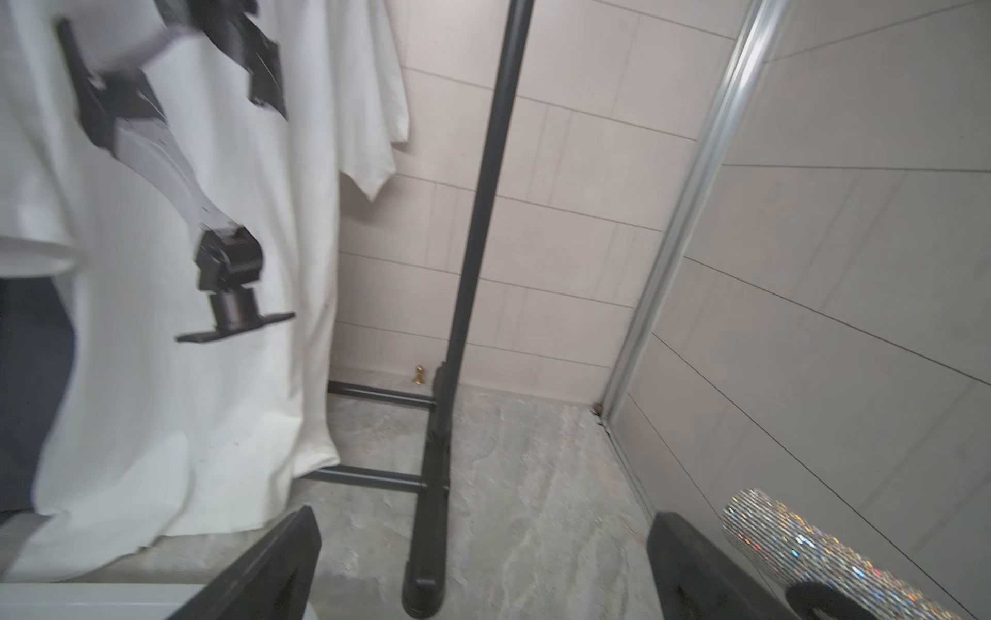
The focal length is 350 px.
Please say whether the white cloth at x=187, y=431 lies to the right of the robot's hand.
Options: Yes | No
No

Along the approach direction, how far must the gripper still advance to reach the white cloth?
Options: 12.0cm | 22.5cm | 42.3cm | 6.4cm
22.5cm

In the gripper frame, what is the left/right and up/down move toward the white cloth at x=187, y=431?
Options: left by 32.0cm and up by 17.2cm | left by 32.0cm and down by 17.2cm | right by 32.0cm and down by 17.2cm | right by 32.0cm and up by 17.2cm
left by 32.0cm and down by 17.2cm

